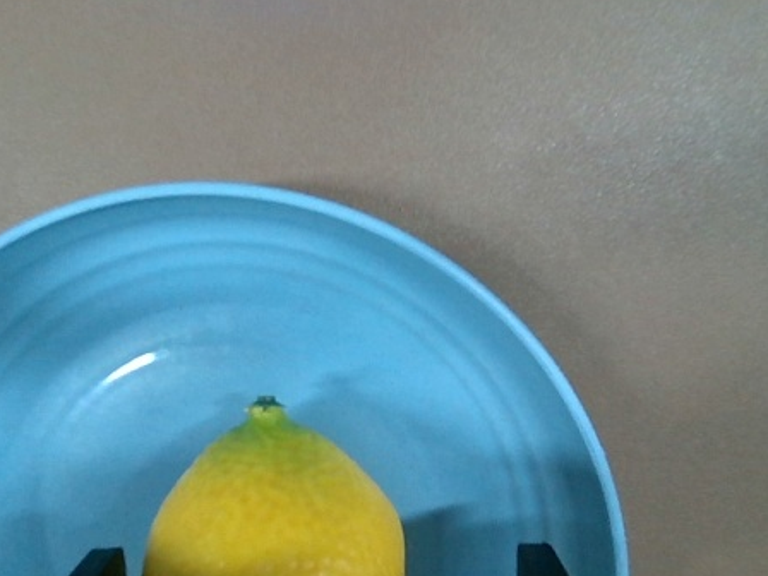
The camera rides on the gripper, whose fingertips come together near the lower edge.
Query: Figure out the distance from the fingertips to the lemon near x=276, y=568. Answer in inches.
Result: It's 1.8 in.
